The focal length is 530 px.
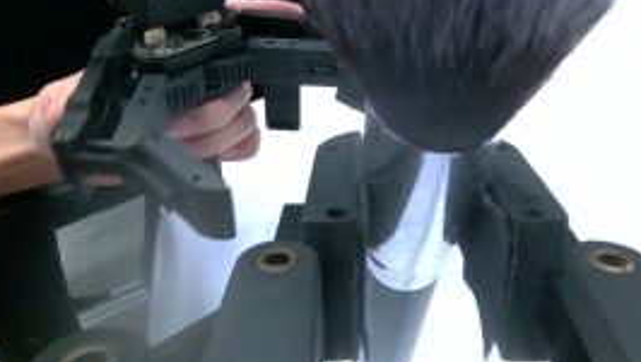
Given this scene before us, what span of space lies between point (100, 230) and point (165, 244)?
5.173 feet

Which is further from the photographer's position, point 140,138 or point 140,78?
point 140,78

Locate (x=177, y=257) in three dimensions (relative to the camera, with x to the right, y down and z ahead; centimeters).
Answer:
(-9.6, 5.1, 36.9)

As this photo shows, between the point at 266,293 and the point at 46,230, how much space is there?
0.391 m

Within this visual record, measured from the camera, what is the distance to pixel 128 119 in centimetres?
19.3

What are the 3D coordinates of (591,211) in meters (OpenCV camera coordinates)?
(0.148, 0.017, 0.275)

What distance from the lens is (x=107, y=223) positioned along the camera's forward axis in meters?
1.848

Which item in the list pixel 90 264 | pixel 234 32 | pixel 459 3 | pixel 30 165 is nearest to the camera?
pixel 459 3

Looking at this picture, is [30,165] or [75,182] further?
[30,165]

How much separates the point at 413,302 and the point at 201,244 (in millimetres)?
284

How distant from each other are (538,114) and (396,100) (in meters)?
0.328

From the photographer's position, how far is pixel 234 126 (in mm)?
261

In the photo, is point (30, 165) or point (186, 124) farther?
point (30, 165)

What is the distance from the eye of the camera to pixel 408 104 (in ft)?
0.213

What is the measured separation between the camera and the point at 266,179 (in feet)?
1.338

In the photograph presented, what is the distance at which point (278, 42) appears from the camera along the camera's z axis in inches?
9.66

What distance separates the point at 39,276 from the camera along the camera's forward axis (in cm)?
42.9

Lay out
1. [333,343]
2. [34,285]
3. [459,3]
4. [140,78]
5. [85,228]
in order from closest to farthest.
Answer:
[459,3] → [333,343] → [140,78] → [34,285] → [85,228]

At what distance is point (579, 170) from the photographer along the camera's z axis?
0.991 feet

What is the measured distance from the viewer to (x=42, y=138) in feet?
1.001

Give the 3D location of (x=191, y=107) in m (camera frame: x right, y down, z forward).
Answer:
(-0.057, -0.033, 0.240)

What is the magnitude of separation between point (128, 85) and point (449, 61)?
19.6 centimetres

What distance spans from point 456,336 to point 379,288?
0.165m
